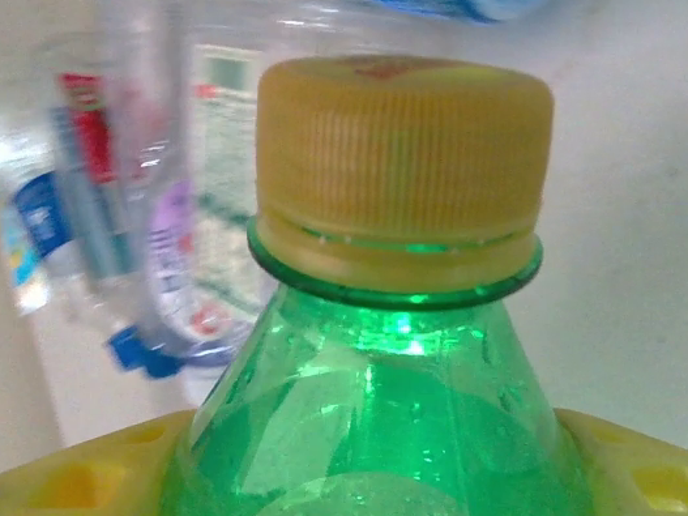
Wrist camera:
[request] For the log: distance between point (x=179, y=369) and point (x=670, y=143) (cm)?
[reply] 21.7 cm.
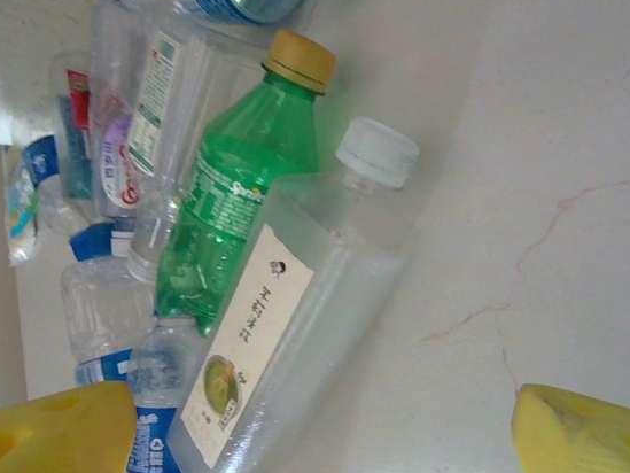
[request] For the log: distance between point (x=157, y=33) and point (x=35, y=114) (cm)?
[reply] 24.3 cm.
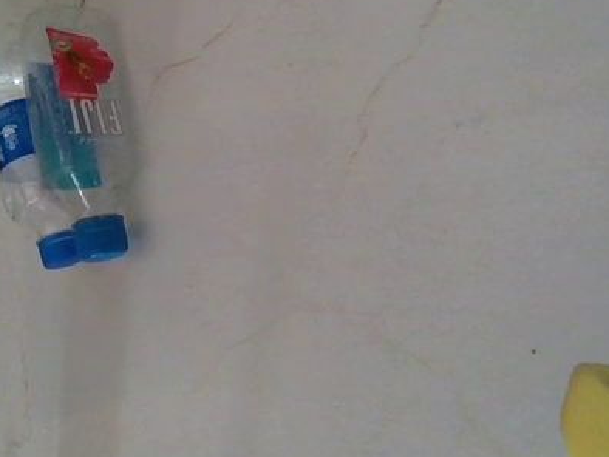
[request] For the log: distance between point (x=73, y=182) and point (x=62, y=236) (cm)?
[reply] 4.2 cm.
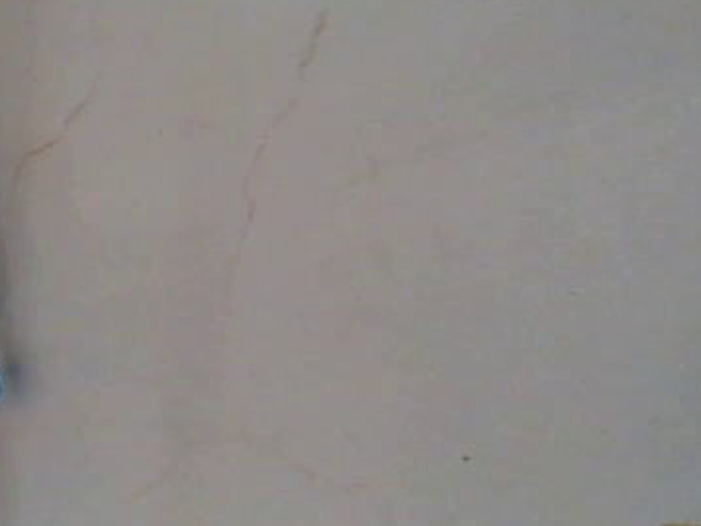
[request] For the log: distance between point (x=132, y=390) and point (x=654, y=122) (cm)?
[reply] 21.7 cm.
